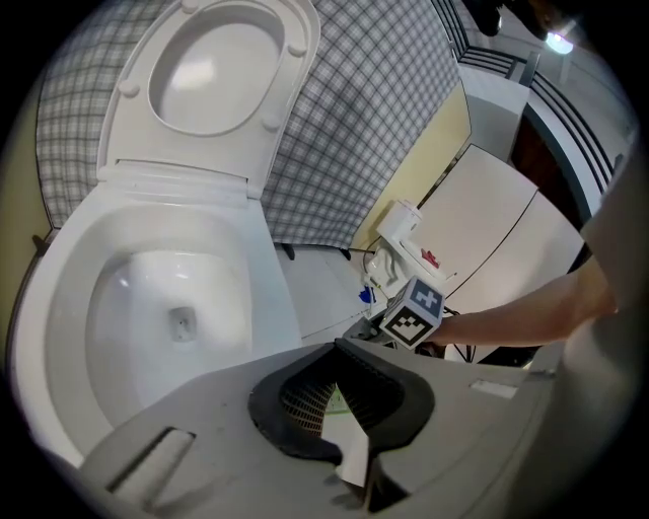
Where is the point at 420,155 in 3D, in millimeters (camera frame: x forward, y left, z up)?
(899, -692, 785)

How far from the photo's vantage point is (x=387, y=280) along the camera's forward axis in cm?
120.3

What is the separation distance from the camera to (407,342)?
194mm

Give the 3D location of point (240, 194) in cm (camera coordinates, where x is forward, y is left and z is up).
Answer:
(29.3, 18.8, 14.7)

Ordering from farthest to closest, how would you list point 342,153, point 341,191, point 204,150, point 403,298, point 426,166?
1. point 426,166
2. point 341,191
3. point 342,153
4. point 204,150
5. point 403,298

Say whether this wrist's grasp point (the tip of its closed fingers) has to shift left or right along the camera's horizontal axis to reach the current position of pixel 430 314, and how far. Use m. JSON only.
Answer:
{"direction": "right", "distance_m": 0.127}

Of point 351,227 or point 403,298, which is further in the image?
point 351,227

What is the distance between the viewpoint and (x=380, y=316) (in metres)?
0.30

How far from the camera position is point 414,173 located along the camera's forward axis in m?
1.02

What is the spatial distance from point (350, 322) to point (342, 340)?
745mm

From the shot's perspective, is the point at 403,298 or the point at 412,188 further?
the point at 412,188

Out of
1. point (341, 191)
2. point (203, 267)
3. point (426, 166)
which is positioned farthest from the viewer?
point (426, 166)

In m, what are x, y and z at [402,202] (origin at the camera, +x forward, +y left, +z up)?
(1.021, -0.553, 0.435)

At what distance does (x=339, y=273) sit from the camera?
1081 mm

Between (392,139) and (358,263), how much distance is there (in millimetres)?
967

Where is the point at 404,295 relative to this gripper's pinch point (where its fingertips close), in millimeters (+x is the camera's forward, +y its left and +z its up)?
(90, -101, 5)

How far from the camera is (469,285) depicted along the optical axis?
1155mm

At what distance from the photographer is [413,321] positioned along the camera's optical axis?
0.599 ft

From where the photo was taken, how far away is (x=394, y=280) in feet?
3.80

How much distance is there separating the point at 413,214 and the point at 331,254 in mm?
686

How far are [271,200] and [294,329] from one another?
66.2 centimetres

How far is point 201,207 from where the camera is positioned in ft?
0.75

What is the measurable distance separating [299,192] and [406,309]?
725 millimetres

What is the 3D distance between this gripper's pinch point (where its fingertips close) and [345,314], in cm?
75.3

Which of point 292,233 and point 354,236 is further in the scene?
point 354,236

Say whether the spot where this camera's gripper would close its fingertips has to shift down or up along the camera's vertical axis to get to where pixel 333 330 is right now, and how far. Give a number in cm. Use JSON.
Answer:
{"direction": "down", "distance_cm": 28.5}

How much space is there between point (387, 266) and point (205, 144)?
129.8cm
